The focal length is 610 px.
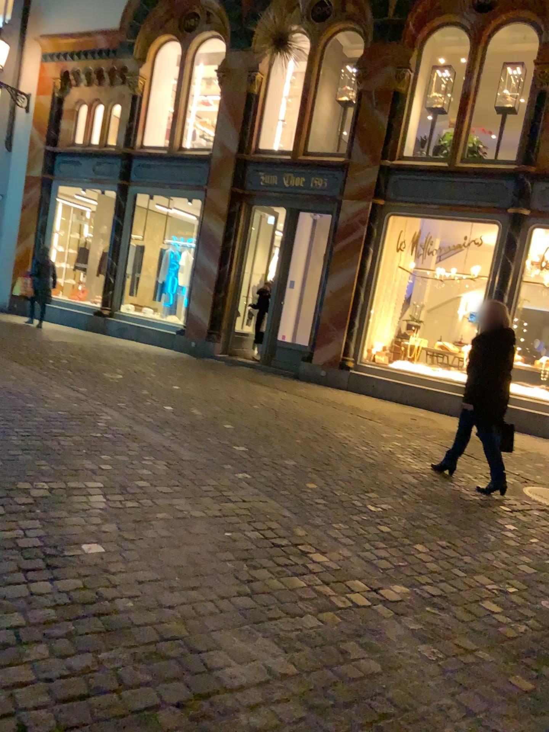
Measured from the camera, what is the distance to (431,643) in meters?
2.54

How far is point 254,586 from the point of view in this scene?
8.95 ft

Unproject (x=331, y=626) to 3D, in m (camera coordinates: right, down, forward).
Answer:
(0.24, 1.11, 2.51)

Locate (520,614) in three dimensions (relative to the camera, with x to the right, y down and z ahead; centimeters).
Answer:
(120, 125, 296)

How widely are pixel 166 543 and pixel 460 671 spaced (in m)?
1.45

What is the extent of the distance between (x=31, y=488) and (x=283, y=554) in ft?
4.68

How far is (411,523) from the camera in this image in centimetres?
399

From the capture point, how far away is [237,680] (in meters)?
2.04

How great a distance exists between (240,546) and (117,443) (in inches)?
68.4

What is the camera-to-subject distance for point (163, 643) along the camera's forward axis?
7.08 ft

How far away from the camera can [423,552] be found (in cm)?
355

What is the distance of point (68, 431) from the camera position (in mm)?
4523

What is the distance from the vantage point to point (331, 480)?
4641 millimetres

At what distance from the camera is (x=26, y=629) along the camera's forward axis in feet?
6.84

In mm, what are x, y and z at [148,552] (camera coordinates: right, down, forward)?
(-590, 916, 2869)
